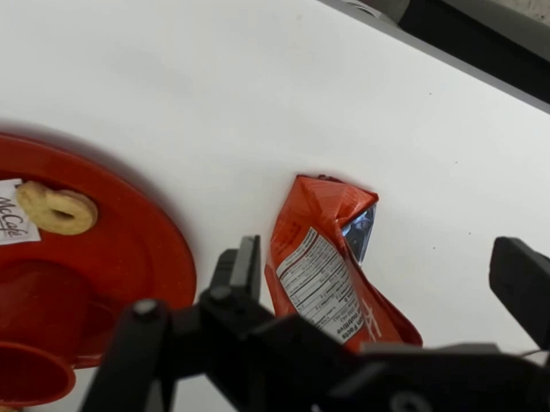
whats closer to the camera the round red plate @ (150, 240) or the crumpled orange-red foil packet @ (322, 269)
the crumpled orange-red foil packet
Could you estimate how far the spot at (465, 330) is from the camera? A rough figure will do. Spell it out.
forty-four centimetres
Looking at this photo, would you say the spot at (323, 129) is nearer to the camera than the spot at (224, 303)?
no
Would you say the spot at (339, 69) lies more than 11 centimetres from where the camera is?
yes
How far is the spot at (465, 370) from me, looking through this camera? A rough figure will do. Spell it out.
nine centimetres
